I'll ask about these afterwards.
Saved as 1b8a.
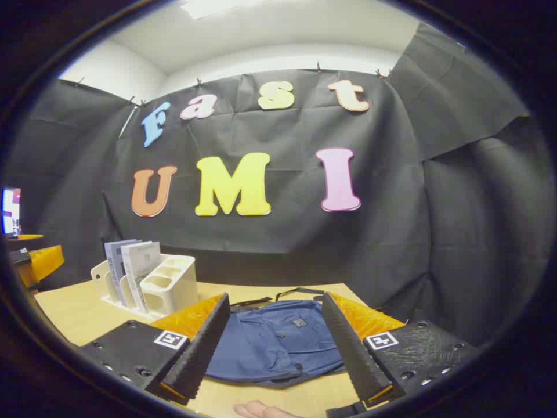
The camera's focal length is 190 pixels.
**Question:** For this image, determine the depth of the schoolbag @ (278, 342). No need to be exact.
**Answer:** It's about 30 centimetres away.

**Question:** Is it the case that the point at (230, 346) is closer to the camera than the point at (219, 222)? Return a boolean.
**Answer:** true

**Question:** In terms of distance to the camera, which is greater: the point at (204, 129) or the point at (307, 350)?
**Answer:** It would be the point at (204, 129).

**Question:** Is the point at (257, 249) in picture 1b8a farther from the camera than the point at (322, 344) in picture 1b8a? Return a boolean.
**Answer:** true

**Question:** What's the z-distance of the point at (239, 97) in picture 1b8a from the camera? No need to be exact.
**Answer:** About 89 centimetres from the camera.

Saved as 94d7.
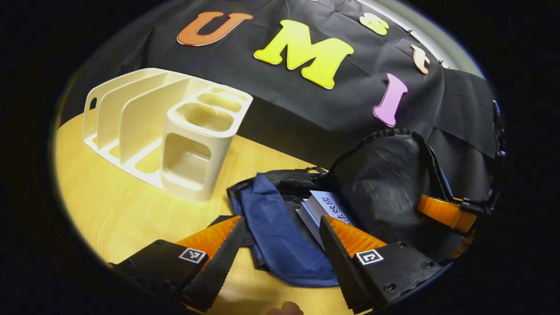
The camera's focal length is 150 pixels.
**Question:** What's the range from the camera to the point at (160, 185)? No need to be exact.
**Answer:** 19 centimetres.

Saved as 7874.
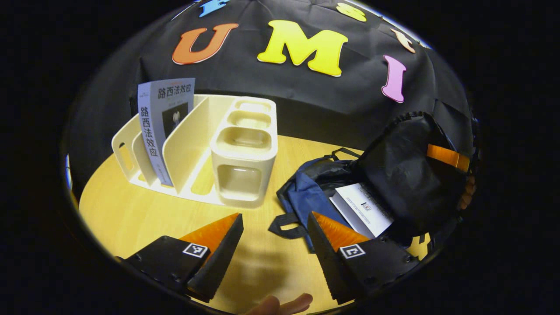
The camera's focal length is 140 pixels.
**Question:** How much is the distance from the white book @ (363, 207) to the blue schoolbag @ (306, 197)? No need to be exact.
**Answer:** Straight line: 15 centimetres.

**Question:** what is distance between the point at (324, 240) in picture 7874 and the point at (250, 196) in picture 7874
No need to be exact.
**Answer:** Around 19 centimetres.

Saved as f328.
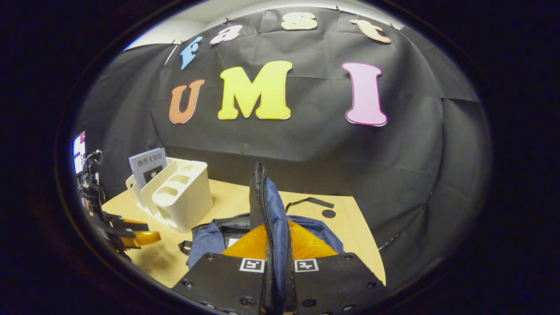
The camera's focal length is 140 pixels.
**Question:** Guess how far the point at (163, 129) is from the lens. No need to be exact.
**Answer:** It's about 72 centimetres away.

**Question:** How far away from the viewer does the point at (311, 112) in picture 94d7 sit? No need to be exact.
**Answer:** That's 55 centimetres.

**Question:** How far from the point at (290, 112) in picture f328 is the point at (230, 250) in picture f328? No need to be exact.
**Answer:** Roughly 54 centimetres in a straight line.

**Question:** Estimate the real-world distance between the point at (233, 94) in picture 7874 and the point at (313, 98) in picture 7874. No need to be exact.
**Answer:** I get 33 centimetres.

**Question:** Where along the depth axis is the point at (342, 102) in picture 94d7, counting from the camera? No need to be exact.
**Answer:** The camera is 52 centimetres from the point at (342, 102) in picture 94d7.

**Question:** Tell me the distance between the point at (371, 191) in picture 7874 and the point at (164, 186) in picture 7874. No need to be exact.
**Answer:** 52 centimetres

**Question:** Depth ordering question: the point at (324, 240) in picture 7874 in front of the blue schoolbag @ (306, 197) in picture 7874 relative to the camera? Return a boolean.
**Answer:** true

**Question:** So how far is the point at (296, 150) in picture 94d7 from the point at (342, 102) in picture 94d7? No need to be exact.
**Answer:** approx 30 centimetres

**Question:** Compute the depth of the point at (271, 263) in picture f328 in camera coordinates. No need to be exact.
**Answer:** Roughly 7 centimetres from the viewpoint.

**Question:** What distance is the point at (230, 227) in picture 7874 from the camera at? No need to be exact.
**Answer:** It's roughly 11 centimetres from the lens.

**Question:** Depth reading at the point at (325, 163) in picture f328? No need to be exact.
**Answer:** The camera is 54 centimetres from the point at (325, 163) in picture f328.

